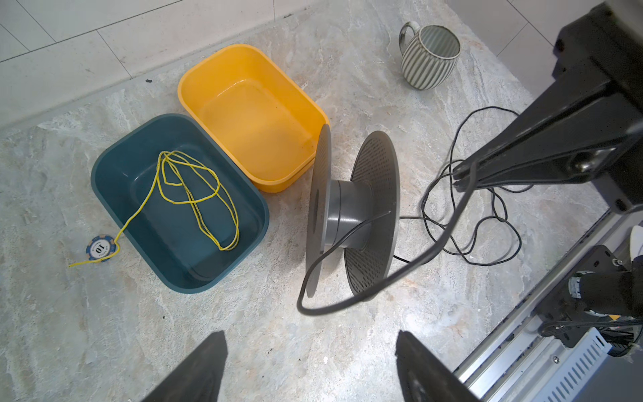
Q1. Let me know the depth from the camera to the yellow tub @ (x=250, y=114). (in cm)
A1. 43.0 centimeters

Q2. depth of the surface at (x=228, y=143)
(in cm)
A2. 40.9 centimeters

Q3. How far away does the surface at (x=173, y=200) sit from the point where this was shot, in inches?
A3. 14.7 inches

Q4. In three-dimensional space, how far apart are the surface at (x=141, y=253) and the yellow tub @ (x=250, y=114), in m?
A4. 0.284 meters

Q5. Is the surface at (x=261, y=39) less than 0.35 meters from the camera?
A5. no

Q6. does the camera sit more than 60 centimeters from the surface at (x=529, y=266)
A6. no

